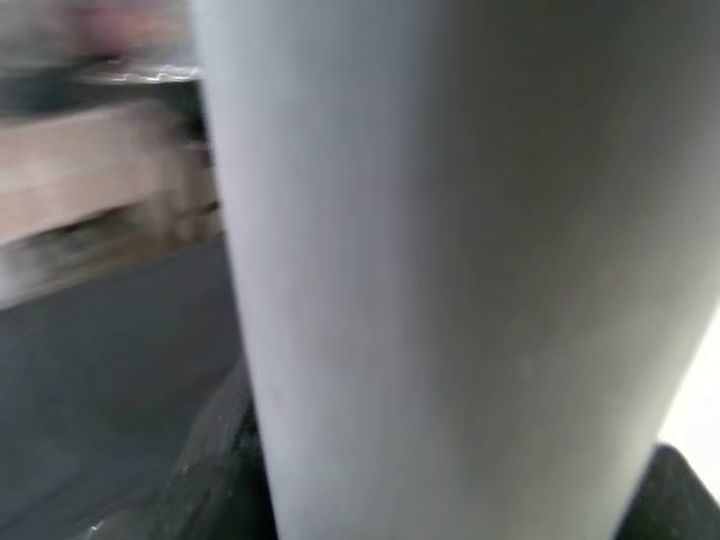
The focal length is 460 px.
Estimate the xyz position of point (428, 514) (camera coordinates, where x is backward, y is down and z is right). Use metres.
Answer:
(-0.061, 0.033, 0.009)

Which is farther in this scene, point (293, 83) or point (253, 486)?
point (253, 486)

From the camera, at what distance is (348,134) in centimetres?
4.1

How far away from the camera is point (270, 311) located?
0.177 feet

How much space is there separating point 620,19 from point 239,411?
0.06 meters

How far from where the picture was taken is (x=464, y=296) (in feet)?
0.15

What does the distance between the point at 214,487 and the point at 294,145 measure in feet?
0.15

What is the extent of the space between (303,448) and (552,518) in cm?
3.6

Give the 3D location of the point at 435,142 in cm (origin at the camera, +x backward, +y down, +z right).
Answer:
(-4.0, -1.1, 0.7)

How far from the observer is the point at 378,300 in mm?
47

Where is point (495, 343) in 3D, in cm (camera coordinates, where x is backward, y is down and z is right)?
(-4.7, 0.8, 1.4)

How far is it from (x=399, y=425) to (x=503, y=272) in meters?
0.02

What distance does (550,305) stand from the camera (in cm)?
4.6

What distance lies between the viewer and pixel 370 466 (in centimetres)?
5.8

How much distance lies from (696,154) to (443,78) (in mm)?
24

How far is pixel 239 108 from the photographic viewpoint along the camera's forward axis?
4.5cm

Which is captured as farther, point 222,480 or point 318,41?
point 222,480

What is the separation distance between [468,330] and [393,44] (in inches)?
1.10

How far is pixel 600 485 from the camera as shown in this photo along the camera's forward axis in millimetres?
61

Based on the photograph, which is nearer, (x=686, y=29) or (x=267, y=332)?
(x=686, y=29)

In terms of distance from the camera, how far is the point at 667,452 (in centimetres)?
6.3
